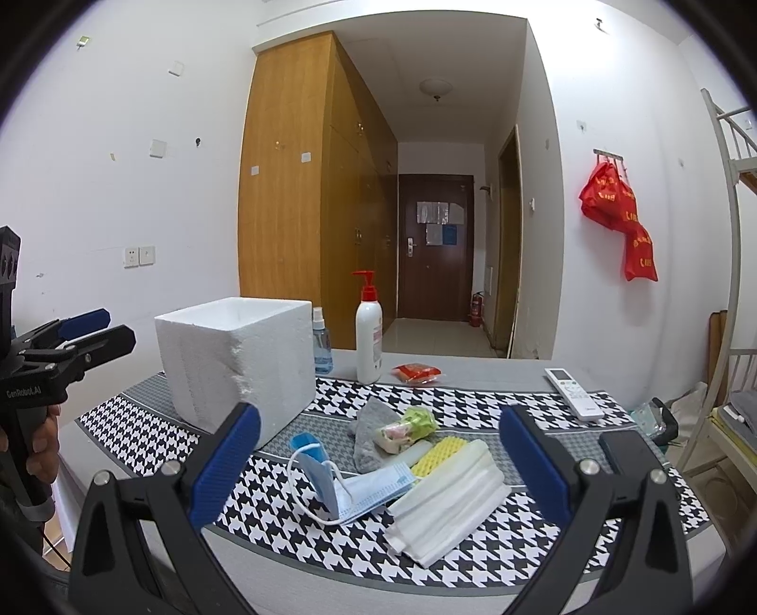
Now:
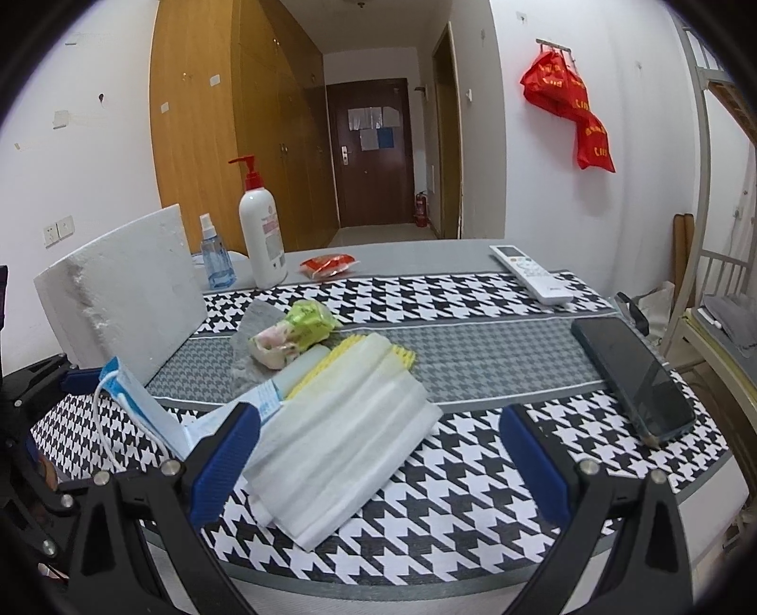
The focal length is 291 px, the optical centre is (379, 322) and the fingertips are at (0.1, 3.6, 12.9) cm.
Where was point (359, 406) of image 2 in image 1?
[466, 483]
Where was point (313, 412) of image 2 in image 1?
[440, 485]
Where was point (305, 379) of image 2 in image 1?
[421, 463]
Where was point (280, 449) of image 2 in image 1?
[418, 505]
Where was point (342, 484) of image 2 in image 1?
[451, 527]
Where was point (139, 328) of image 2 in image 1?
[271, 398]
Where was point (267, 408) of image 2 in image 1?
[405, 479]
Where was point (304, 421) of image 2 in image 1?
[435, 490]
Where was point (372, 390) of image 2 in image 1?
[474, 474]
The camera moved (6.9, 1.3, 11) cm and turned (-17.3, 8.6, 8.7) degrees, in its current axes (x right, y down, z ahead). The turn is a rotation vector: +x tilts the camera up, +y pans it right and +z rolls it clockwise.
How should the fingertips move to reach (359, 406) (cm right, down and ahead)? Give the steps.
In image 1: (466, 483)
Lens distortion: too large to triangulate
Depth by eye: about 15.6 cm
Right of the camera: about -1.1 cm
Down from the camera: about 4.7 cm
From the fingertips = (right, down, depth) - fingertips = (-1.1, 4.7, 15.6) - (0.1, 3.6, 12.9) = (-1.2, 1.1, 2.7) cm
If I closed now, would that point be between the fingertips? no
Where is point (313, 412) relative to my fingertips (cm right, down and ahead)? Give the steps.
In image 1: (440, 485)
Lens distortion: too large to triangulate
Depth by eye: about 14.7 cm
Right of the camera: about -3.5 cm
Down from the camera: about 4.8 cm
From the fingertips = (right, down, depth) - fingertips = (-3.5, 4.8, 14.7) - (0.1, 3.6, 12.9) = (-3.6, 1.2, 1.8) cm
If I closed now, would that point be between the fingertips? maybe
